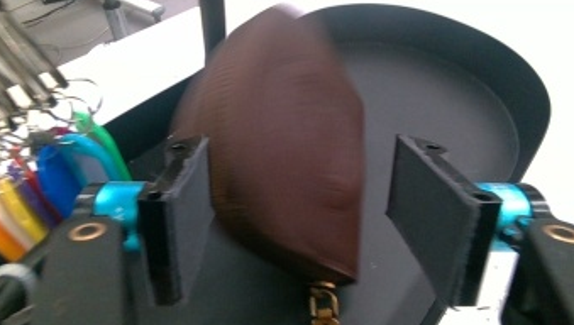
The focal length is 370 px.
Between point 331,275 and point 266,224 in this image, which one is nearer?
point 266,224

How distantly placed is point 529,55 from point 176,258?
0.30m

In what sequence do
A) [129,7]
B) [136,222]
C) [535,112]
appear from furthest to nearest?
[129,7] > [535,112] > [136,222]

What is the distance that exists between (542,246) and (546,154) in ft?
0.57

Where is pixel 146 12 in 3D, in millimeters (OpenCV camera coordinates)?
(-576, -613, 1468)

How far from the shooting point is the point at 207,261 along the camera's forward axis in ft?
0.51

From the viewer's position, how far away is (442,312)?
12.1cm

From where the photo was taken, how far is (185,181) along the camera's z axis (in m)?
0.08

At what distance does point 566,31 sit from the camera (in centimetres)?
30.1

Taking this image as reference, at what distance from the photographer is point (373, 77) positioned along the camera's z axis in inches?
9.83

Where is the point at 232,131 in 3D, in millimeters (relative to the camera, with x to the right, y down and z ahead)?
(-14, -8, 96)

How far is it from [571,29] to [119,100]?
0.35m

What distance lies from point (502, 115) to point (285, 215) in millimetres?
174

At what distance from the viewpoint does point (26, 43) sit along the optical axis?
3.85 inches

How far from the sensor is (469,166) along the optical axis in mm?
199

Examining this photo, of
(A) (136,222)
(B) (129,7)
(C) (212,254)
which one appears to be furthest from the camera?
(B) (129,7)

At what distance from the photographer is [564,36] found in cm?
29.5

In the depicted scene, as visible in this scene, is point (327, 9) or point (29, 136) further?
point (327, 9)

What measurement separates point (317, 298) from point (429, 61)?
18.7 cm

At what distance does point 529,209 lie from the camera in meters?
0.08

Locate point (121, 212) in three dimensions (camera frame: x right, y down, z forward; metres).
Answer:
(-0.036, 0.011, 0.078)

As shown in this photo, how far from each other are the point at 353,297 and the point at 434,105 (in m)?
0.14

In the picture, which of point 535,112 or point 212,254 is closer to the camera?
point 212,254
